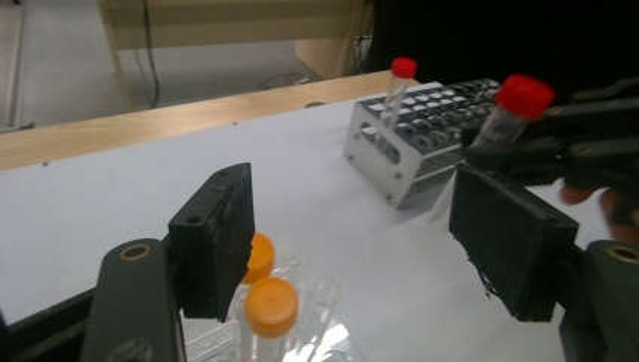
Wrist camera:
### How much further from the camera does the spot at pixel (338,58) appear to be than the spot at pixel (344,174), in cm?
148.4 cm

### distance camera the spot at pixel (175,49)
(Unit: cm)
220.5 cm

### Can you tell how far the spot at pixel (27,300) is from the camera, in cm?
22.5 cm

